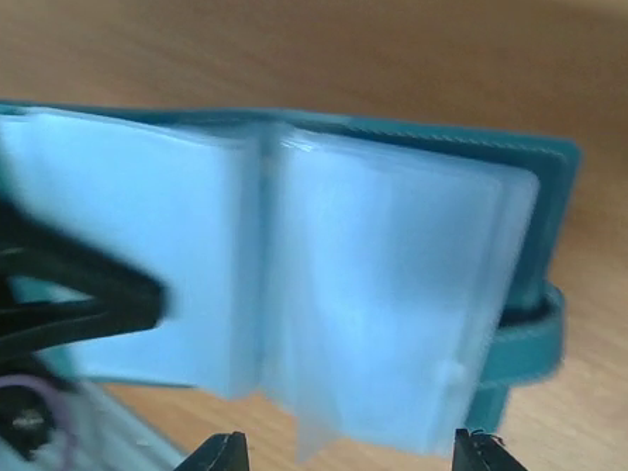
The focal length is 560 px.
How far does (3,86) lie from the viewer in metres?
0.403

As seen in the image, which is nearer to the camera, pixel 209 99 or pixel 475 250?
pixel 475 250

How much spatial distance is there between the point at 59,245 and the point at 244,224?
5.0 centimetres

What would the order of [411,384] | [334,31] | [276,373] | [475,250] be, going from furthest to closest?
[334,31] → [276,373] → [411,384] → [475,250]

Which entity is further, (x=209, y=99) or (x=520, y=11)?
(x=209, y=99)

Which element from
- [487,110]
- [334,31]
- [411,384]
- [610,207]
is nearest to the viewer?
[411,384]

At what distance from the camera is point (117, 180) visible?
0.143 meters

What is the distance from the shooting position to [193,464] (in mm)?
78

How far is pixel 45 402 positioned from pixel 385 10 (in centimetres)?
32.3

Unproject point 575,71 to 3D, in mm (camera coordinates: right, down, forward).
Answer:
(99, -63, 208)

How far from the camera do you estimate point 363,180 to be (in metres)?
0.130

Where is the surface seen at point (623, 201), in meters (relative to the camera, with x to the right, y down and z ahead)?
(0.115, -0.013, 0.200)

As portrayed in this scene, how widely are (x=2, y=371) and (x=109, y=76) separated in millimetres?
215

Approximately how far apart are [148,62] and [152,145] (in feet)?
0.697

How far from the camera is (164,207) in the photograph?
14.4cm

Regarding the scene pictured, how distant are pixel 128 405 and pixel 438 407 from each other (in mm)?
260

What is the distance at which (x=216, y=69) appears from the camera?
301 mm

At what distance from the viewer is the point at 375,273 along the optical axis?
13.6cm

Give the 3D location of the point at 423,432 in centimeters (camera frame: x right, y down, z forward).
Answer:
(3.0, 5.4, 14.7)

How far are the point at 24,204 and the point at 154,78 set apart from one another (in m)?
0.193

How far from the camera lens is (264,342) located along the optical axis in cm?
16.7

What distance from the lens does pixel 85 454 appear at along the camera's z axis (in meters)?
0.367

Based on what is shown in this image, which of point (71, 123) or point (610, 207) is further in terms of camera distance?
point (610, 207)
